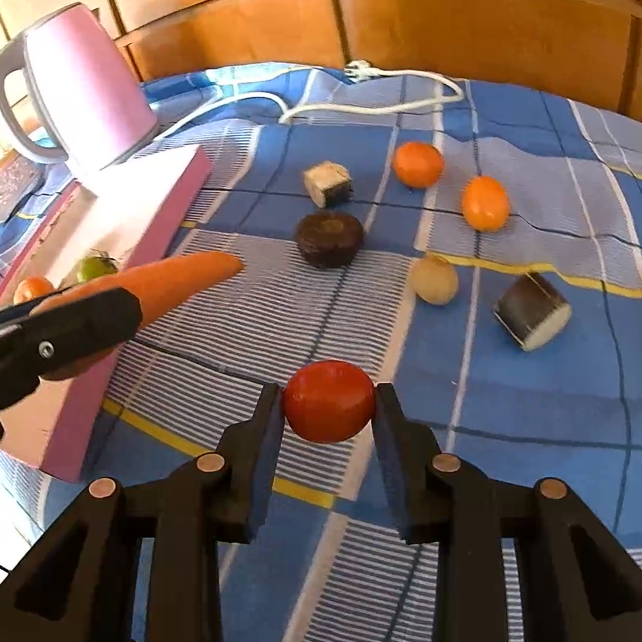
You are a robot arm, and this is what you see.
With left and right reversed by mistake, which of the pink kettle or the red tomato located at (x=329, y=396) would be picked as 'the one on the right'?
the pink kettle

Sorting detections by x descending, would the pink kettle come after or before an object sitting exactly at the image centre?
after

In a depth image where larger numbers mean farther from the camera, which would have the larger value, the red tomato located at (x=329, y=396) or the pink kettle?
the pink kettle

